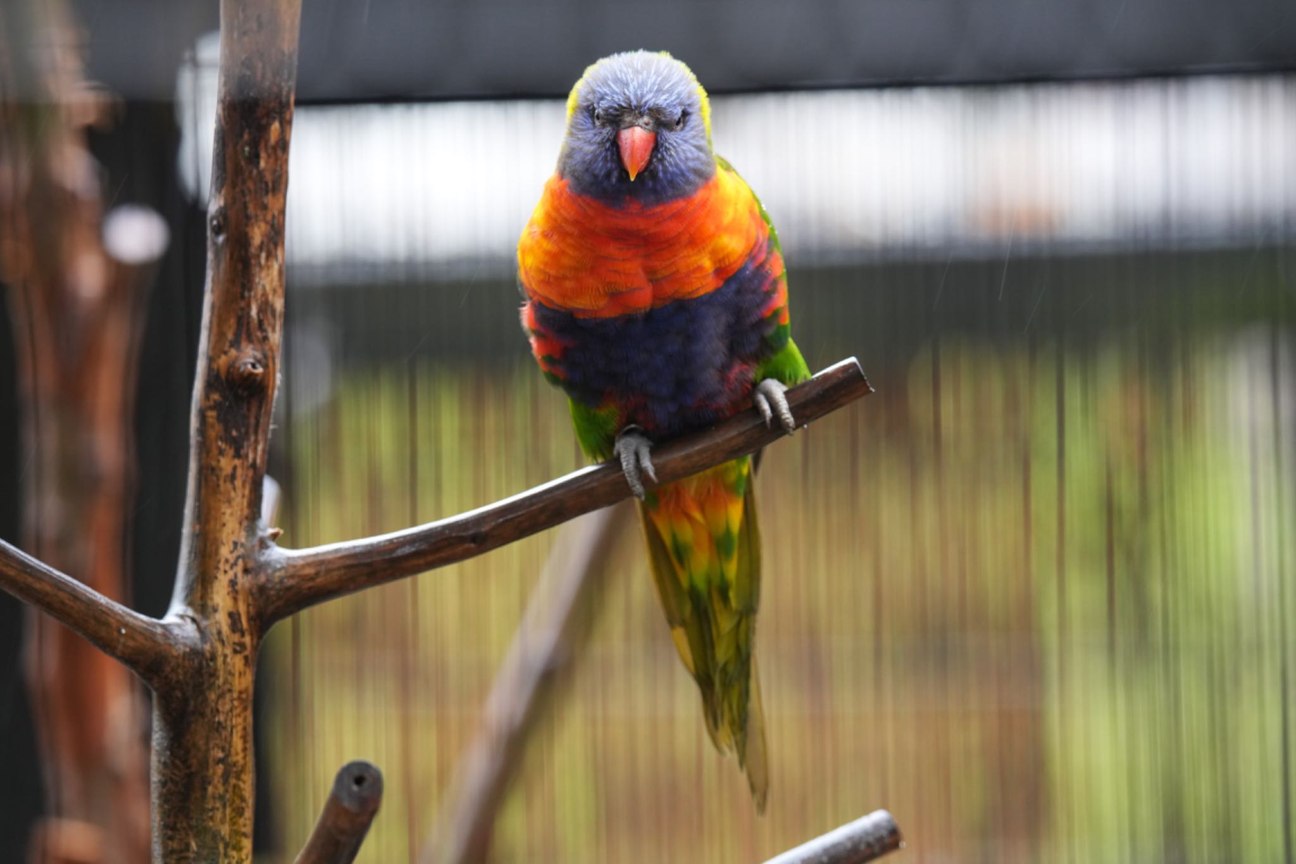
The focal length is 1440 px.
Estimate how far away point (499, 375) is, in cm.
75.2
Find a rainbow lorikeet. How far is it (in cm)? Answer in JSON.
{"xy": [667, 346], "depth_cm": 51.2}
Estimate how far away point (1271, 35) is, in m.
0.572
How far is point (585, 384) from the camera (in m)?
0.530
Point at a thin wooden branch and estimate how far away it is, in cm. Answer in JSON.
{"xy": [528, 508], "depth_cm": 44.1}
